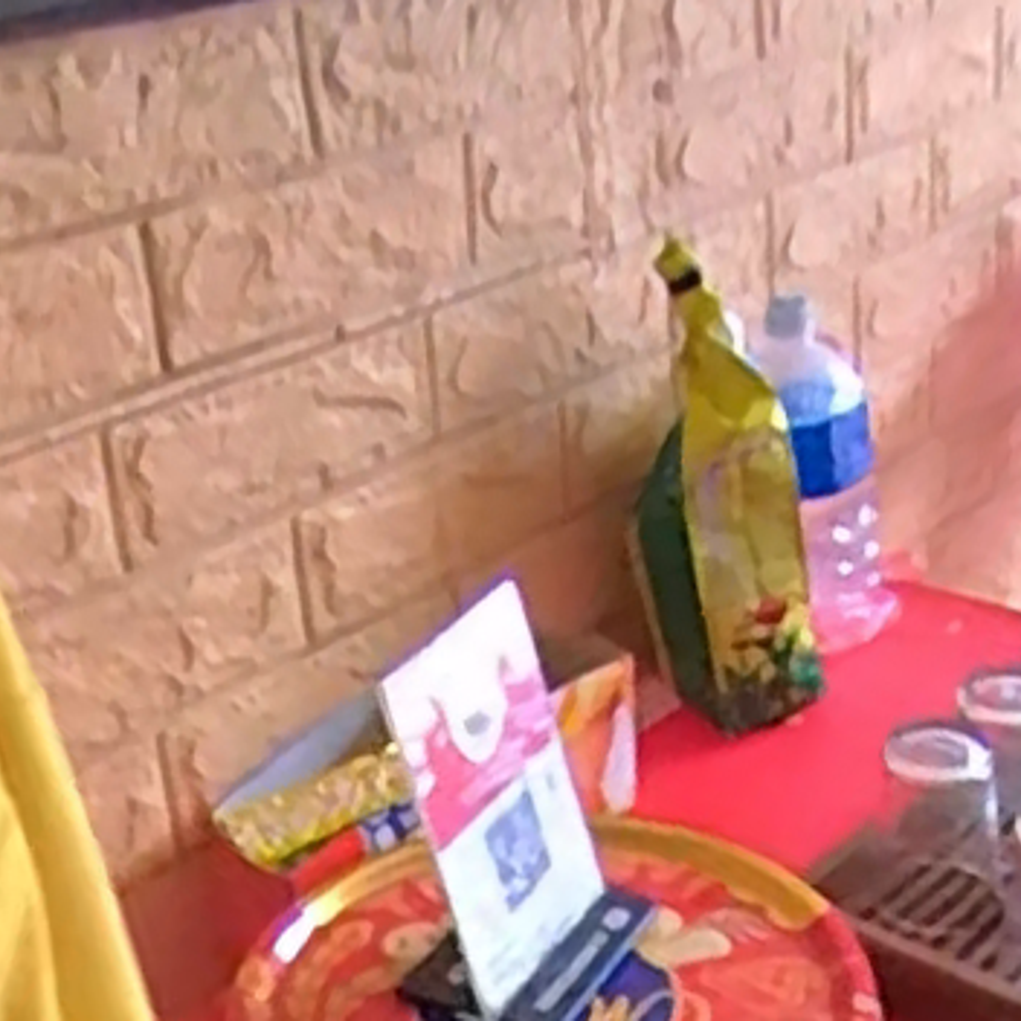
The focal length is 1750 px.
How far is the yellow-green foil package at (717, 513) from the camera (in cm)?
97.8
